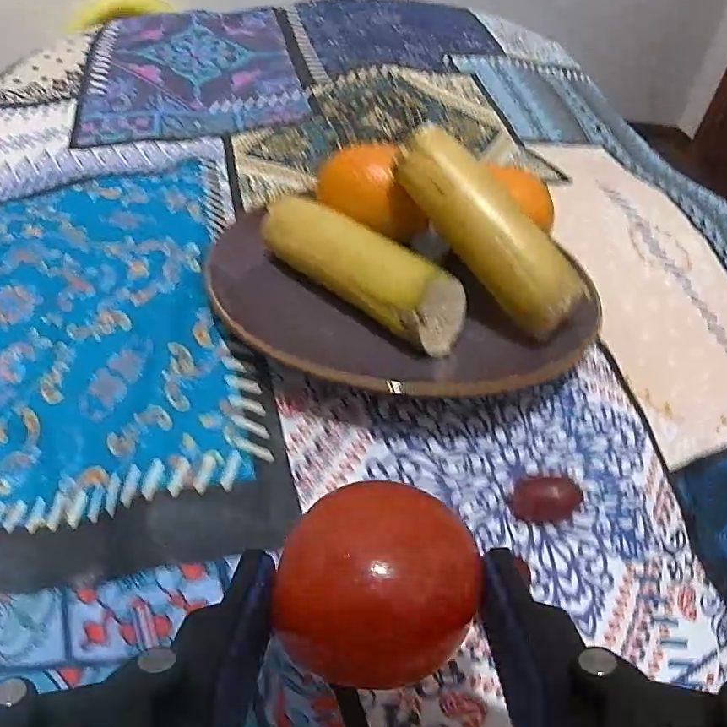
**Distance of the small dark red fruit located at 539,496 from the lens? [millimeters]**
194

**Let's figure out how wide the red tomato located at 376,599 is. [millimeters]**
43

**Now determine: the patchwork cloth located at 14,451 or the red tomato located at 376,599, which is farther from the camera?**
patchwork cloth

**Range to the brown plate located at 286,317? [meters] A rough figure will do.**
0.22

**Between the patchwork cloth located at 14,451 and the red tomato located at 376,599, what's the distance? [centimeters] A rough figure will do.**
18

